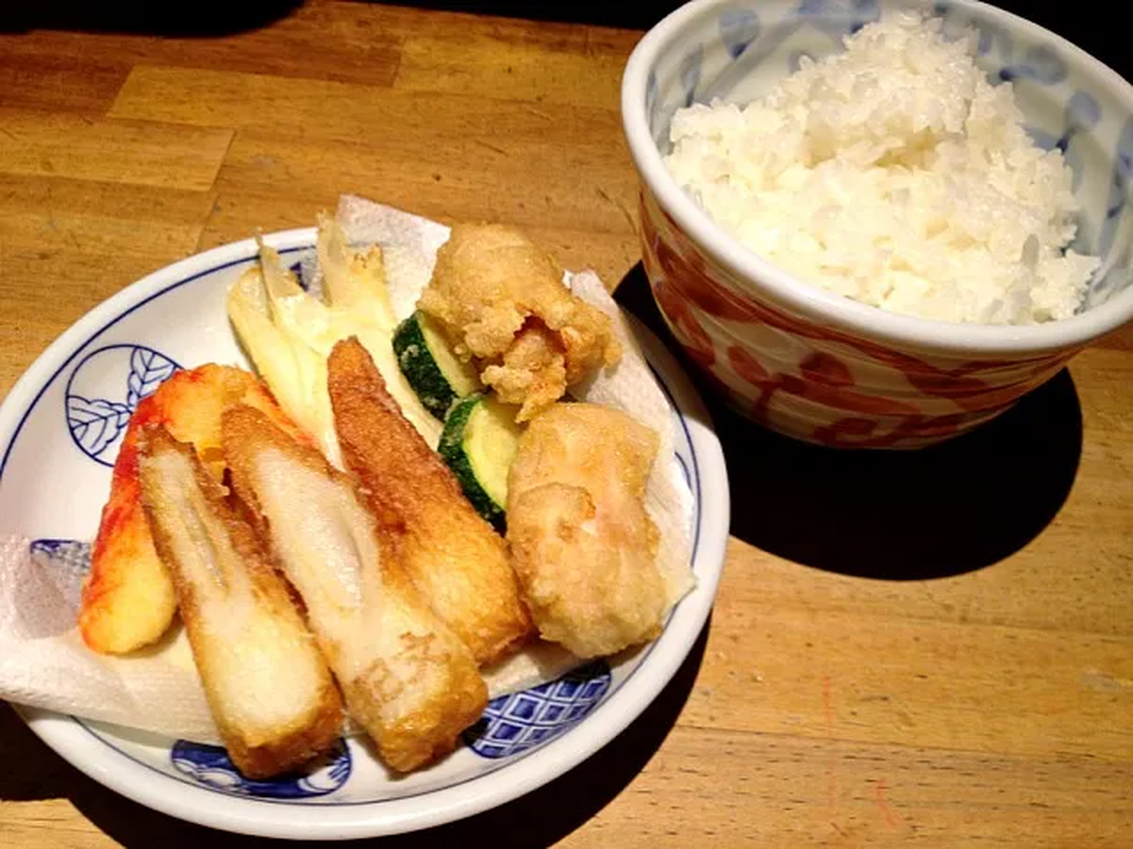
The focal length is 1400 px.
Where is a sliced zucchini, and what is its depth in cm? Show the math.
Location: (482, 451)
Edge pixels: (475, 393), (493, 524)
Apparent size = √((493 - 475)² + (524 - 393)²) = 132 px
Real size ≈ 3.2 cm
Depth = focal length · real size / apparent size = 1400 · 3.2 / 132 = 33.9 cm
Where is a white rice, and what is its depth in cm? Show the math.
Location: (893, 183)
Edge pixels: (680, 112), (1094, 260)
Apparent size = √((1094 - 680)² + (260 - 112)²) = 440 px
Real size ≈ 11.0 cm
Depth = focal length · real size / apparent size = 1400 · 11.0 / 440 = 35.0 cm
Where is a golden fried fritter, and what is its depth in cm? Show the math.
Location: (354, 595)
Edge pixels: (238, 407), (450, 750)
Apparent size = √((450 - 238)² + (750 - 407)²) = 403 px
Real size ≈ 8.6 cm
Depth = focal length · real size / apparent size = 1400 · 8.6 / 403 = 29.9 cm
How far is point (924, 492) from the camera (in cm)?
36.9
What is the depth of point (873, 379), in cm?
31.5
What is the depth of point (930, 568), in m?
0.353
